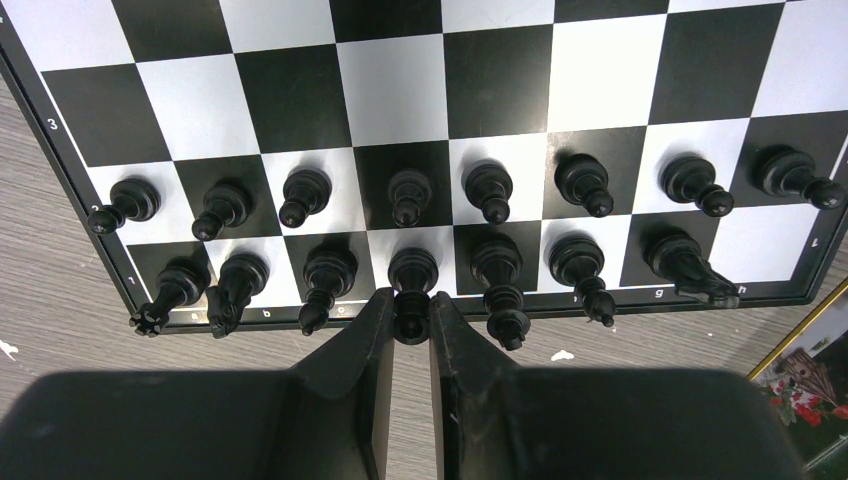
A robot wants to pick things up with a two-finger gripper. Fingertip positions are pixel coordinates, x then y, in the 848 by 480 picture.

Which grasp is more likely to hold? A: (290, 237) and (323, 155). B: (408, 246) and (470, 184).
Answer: A

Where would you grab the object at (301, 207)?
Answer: [[293, 231], [316, 159]]

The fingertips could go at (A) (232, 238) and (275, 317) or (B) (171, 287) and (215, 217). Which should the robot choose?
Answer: A

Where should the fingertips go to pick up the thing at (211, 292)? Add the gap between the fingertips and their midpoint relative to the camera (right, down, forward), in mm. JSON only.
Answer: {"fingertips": [[197, 245], [284, 312]], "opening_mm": 41, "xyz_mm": [-66, 13, 162]}

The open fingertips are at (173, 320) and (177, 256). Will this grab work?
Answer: Yes

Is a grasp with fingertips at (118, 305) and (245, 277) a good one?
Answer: No

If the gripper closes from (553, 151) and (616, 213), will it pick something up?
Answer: Yes

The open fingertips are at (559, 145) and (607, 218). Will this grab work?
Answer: Yes

